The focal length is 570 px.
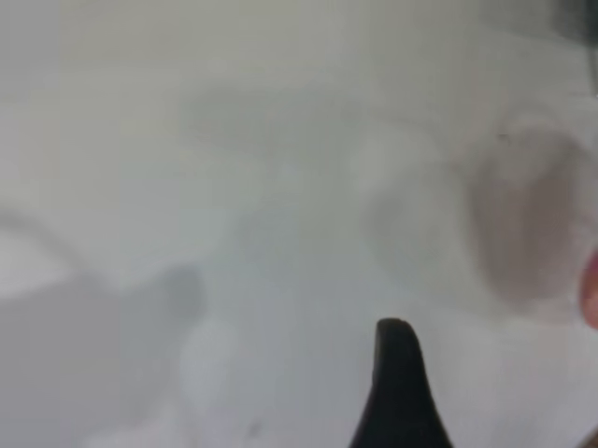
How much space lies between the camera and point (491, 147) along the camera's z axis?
382mm

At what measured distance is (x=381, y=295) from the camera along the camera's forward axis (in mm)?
319

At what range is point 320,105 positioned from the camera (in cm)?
29.3

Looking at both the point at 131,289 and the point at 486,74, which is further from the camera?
the point at 486,74

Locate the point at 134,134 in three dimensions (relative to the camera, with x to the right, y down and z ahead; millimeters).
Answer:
(-69, -39, 233)

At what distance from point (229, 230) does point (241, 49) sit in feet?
0.27

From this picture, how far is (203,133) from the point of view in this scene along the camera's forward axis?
0.25 meters

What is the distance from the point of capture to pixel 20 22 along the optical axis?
205 mm

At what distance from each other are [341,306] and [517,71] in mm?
222

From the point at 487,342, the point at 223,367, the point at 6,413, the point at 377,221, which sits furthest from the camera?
the point at 487,342

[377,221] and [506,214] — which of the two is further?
[506,214]

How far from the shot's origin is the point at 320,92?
0.29 m

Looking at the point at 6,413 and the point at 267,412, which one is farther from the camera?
the point at 267,412

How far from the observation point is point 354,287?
0.31 meters

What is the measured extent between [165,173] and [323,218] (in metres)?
0.09

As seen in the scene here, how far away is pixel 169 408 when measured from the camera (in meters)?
0.24

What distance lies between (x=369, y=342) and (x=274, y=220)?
0.09 metres

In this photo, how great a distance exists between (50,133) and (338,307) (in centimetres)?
16.0

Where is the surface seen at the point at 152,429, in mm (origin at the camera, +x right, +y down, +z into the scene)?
(-63, 82, 238)

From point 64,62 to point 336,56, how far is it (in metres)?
0.14

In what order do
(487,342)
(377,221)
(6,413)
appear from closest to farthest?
(6,413)
(377,221)
(487,342)

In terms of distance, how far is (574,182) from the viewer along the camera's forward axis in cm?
44.6

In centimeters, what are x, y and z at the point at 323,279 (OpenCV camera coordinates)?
(0.9, 2.5, 29.4)
